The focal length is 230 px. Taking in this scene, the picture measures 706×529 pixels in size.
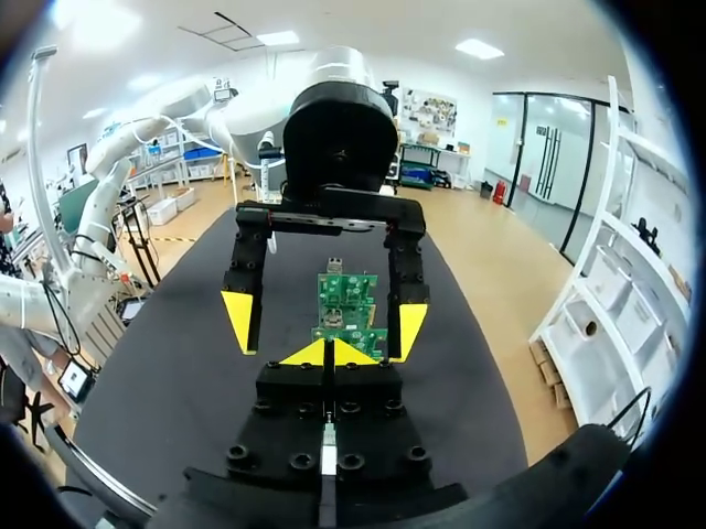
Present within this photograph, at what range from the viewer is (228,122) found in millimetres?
247

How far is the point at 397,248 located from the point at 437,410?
0.243 metres

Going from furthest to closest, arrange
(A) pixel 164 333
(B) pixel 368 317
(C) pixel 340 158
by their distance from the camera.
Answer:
(A) pixel 164 333, (B) pixel 368 317, (C) pixel 340 158

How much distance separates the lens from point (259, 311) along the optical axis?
141 mm

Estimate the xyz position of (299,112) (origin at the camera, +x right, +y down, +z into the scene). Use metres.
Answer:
(-0.021, -0.076, 0.105)

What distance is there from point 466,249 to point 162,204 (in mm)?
3830

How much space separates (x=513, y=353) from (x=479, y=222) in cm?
211.2

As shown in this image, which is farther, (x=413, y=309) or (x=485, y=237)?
(x=485, y=237)

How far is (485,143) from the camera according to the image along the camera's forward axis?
12.315 feet

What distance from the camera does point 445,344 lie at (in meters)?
0.335

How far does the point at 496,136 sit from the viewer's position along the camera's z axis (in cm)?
348.5

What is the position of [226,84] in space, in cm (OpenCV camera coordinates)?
(-221.4, -343.7, 327.2)

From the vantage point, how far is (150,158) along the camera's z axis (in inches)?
93.25

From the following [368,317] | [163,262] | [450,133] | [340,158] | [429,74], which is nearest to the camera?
[340,158]

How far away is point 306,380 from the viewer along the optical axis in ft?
0.233

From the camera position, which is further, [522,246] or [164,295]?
[522,246]

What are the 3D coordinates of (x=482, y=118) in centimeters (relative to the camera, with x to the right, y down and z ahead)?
(294.3, -284.5, 346.2)

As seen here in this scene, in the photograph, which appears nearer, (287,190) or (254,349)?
(254,349)

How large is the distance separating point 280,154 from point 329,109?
101 mm

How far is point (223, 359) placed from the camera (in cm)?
29.9

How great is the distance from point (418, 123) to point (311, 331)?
454.2cm

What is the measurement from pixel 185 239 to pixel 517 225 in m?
4.405

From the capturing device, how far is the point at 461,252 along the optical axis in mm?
2017
